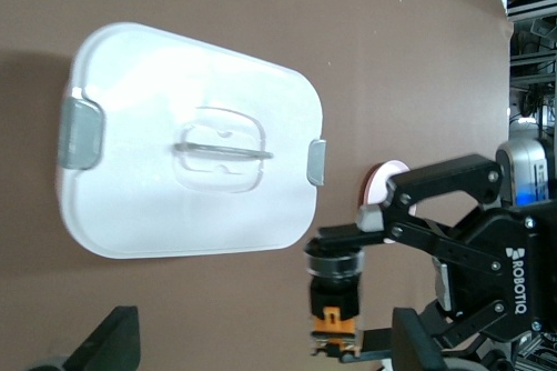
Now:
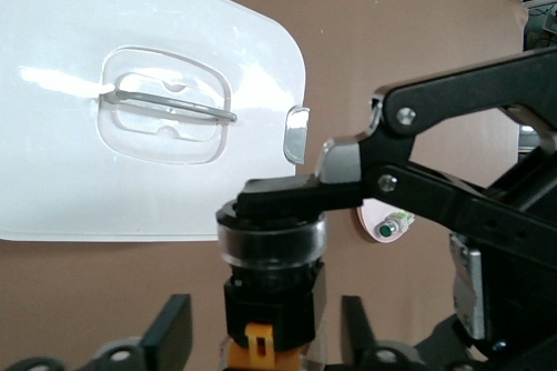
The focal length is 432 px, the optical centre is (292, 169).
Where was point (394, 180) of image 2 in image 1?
[400, 230]
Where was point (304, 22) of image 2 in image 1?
[314, 58]
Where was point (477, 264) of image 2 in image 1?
[445, 271]
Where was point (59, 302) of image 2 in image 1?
[130, 304]
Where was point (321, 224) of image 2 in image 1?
[361, 252]
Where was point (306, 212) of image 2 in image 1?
[354, 247]
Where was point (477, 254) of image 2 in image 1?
[445, 266]
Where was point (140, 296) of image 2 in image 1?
[191, 296]
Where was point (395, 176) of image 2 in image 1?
[401, 228]
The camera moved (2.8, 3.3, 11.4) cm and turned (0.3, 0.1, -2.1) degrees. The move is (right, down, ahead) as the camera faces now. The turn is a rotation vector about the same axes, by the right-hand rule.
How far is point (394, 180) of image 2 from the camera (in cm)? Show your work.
Match in image 1: (400, 230)
Lens distortion: small
Corrected for the turn = (400, 230) rotated by (-0.3, -0.1, 2.1) degrees = (397, 236)
Shift in y = 236 - 180 = 56 px
Pixels from centre = 236 - 169 = 67 px
Depth = (focal length · move down - pixels from centre · move ahead) / shift = (432 · 3.3 - 67 · 11.4) / 56 = (1425.6 - 763.8) / 56 = 661.8 / 56 = 11.8 cm
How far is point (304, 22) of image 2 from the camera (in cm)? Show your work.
Match in image 1: (314, 58)
Lens distortion: small
Corrected for the turn = (314, 58) rotated by (-0.3, -0.1, 2.1) degrees = (317, 61)
Shift in y = 61 - 22 = 39 px
Pixels from centre = 61 - 169 = -108 px
Depth = (focal length · move down - pixels from centre · move ahead) / shift = (432 · 3.3 - (-108) · 11.4) / 39 = (1425.6 - (-1231.2)) / 39 = 2656.8 / 39 = 68.1 cm
